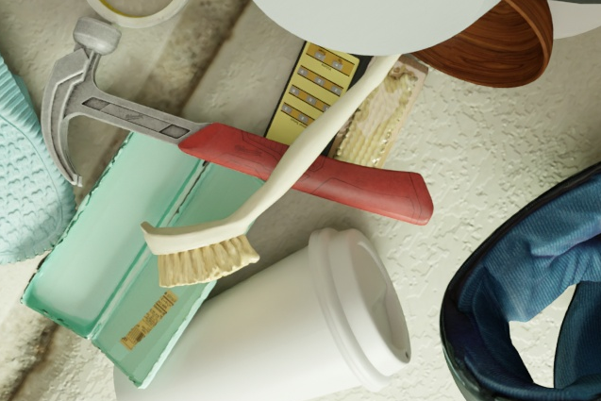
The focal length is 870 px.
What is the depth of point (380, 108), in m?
0.688
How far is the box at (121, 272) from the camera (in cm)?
69.8
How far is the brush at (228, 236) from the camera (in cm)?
62.9
